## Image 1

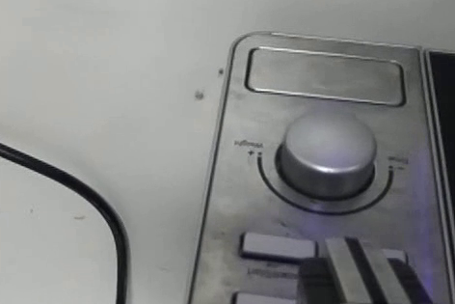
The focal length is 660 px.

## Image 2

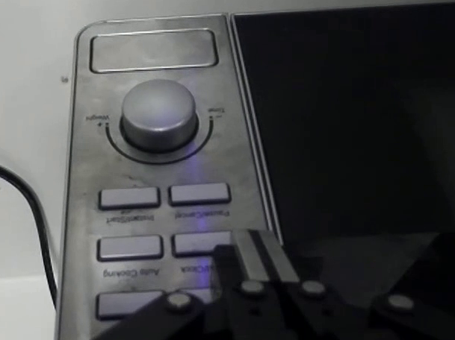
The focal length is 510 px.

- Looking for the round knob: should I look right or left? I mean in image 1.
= right
